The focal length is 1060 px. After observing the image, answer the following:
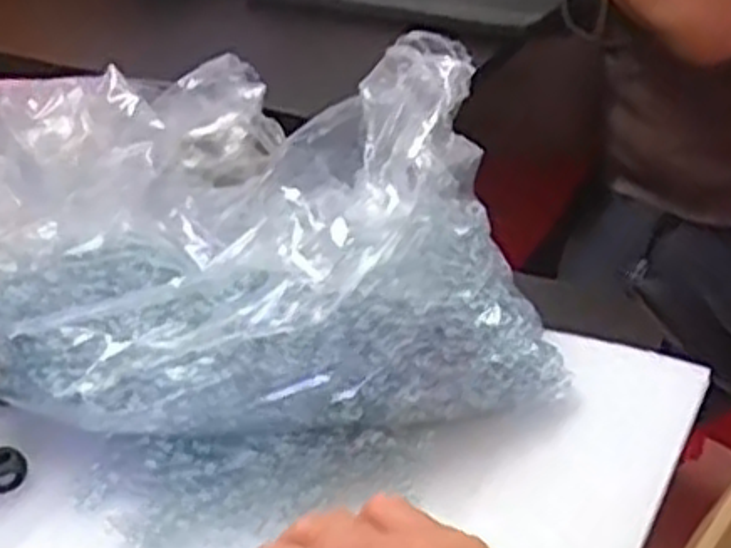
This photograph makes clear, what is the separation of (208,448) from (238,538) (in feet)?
0.136

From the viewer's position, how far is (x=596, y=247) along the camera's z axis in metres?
0.757

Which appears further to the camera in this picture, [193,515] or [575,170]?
[575,170]

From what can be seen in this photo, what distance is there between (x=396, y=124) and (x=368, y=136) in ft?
0.042

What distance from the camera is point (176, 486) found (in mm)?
406

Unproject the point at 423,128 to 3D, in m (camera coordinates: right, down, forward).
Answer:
(0.023, -0.057, 0.416)

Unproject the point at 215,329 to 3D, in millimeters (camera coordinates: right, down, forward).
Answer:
(-56, 21, 403)

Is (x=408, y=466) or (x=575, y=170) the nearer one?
(x=408, y=466)

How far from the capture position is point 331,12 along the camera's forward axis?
0.796m

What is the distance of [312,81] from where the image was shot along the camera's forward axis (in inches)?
33.57

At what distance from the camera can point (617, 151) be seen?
813 mm

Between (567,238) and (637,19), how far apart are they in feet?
0.518

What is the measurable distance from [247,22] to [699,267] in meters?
0.401

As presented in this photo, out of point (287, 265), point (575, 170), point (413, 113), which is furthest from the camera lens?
point (575, 170)

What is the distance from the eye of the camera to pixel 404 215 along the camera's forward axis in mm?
407

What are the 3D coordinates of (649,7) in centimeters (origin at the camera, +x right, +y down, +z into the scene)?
(19.2, -18.1, 70.4)

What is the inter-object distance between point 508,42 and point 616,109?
0.138 metres

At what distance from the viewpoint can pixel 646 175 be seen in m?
0.796

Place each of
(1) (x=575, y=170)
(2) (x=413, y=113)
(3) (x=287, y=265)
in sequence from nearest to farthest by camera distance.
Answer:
(3) (x=287, y=265)
(2) (x=413, y=113)
(1) (x=575, y=170)

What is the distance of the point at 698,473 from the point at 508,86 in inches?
30.36

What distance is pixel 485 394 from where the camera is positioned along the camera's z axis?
0.419 m

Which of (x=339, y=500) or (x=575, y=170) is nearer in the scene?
(x=339, y=500)

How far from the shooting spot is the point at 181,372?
396mm
